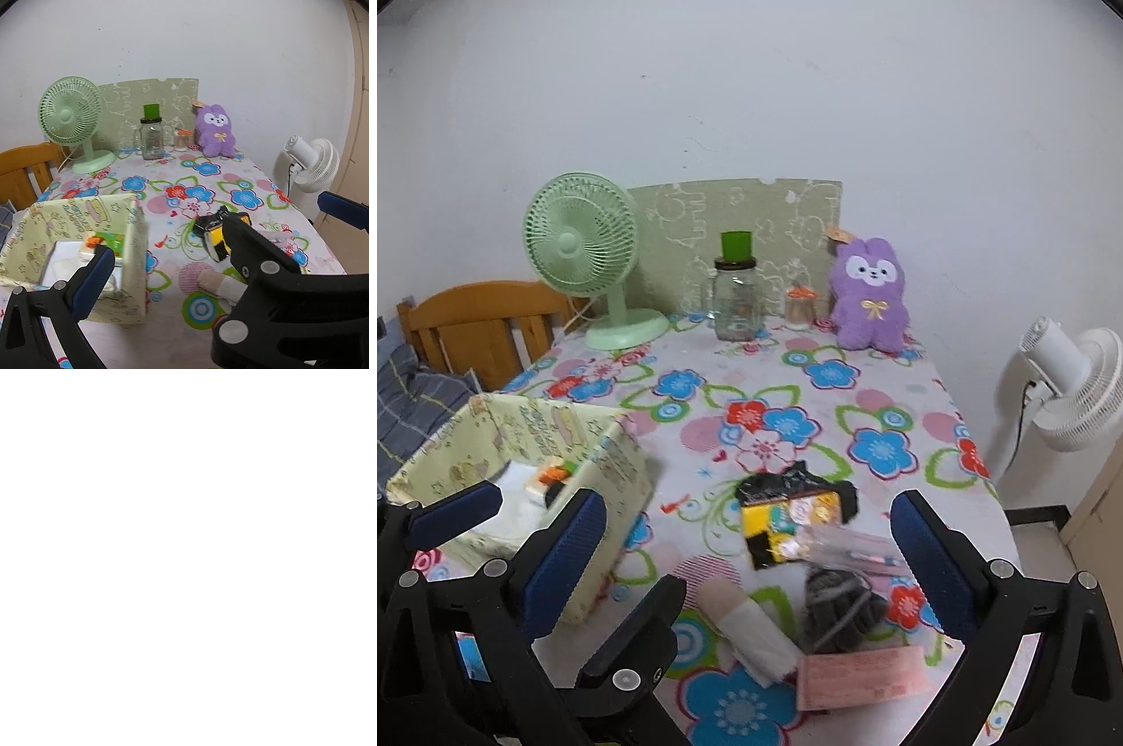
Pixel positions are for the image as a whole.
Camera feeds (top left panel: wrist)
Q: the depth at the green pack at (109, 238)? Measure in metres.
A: Its depth is about 0.237 metres.
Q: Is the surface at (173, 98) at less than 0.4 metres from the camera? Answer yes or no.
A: no
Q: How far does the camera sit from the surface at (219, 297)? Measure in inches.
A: I'd estimate 7.6 inches.
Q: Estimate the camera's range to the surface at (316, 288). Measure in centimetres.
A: 3.5 centimetres or so.
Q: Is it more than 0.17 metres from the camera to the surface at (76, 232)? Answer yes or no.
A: yes
